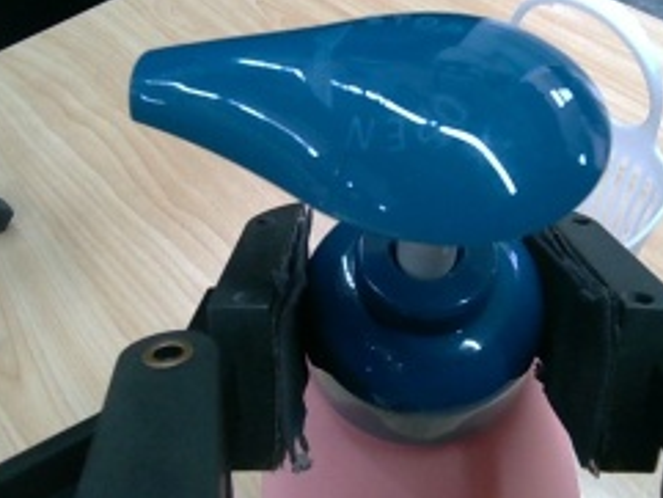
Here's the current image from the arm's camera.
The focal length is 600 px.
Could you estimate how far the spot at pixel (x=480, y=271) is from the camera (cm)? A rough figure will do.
About 8 cm.
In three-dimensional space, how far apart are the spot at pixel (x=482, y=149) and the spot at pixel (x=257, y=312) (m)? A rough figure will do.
About 0.03 m.
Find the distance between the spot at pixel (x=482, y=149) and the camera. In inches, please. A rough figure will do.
About 2 in.
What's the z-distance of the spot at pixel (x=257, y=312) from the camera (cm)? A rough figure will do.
About 7 cm.
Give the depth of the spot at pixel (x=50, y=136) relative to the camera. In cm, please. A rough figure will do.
About 44 cm.
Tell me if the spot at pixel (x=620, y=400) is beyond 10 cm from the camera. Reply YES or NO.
NO.
